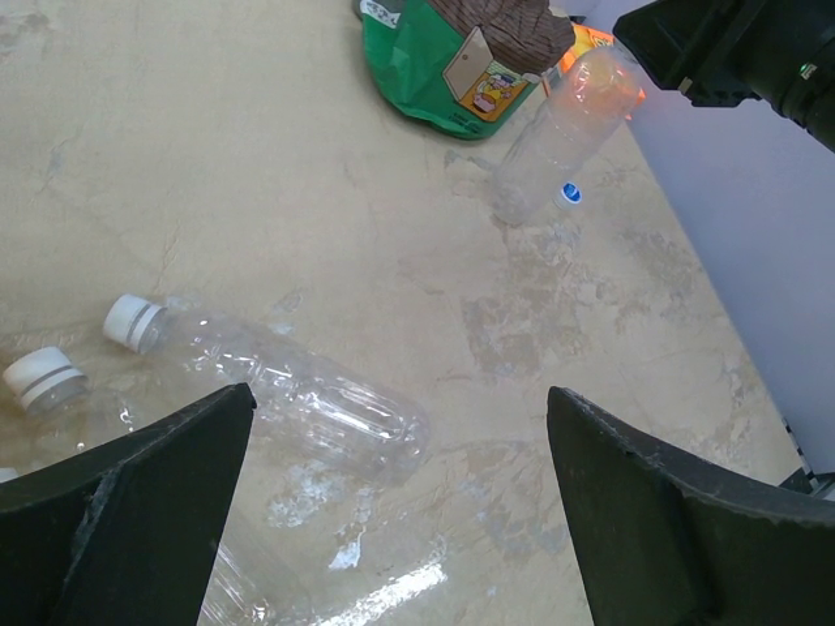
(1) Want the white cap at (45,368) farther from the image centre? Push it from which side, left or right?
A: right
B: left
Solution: A: right
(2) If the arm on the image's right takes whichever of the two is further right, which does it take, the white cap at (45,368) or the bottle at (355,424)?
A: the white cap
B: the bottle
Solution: B: the bottle
